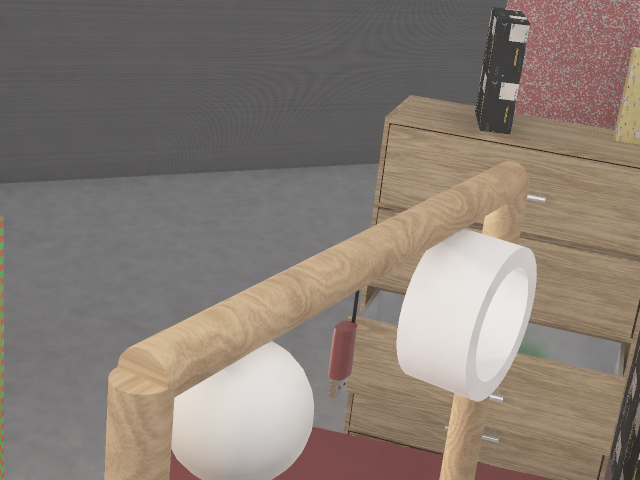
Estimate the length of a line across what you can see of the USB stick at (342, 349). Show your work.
Real size ≈ 4.4 cm
Endpoints: (337, 396), (346, 321)
Apparent size = √((346 - 337)² + (396 - 321)²) = 76 px
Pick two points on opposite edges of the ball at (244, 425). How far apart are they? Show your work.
Real size ≈ 6.9 cm
Endpoints: (181, 463), (310, 386)
Apparent size = √((310 - 181)² + (463 - 386)²) = 150 px
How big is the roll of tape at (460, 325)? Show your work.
Real size ≈ 9.9 cm
Endpoints: (440, 387), (490, 236)
Apparent size = √((490 - 440)² + (387 - 236)²) = 159 px
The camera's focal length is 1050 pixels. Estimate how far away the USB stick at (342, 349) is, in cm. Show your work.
Distance = focal length × real size / apparent size = 1050 × 4.4 / 76 = 60.8 cm
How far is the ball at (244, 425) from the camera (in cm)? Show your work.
Distance = focal length × real size / apparent size = 1050 × 6.9 / 150 = 48.3 cm
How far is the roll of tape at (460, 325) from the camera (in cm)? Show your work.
Distance = focal length × real size / apparent size = 1050 × 9.9 / 159 = 65.4 cm
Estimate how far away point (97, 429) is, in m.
2.39
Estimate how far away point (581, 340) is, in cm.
203.5
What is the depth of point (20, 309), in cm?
291.0
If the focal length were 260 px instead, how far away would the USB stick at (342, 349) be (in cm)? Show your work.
Distance = focal length × real size / apparent size = 260 × 4.4 / 76 = 15.1 cm
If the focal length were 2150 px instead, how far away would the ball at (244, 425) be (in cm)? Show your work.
Distance = focal length × real size / apparent size = 2150 × 6.9 / 150 = 98.9 cm
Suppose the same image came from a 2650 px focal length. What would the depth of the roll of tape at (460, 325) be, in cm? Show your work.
Distance = focal length × real size / apparent size = 2650 × 9.9 / 159 = 165.0 cm
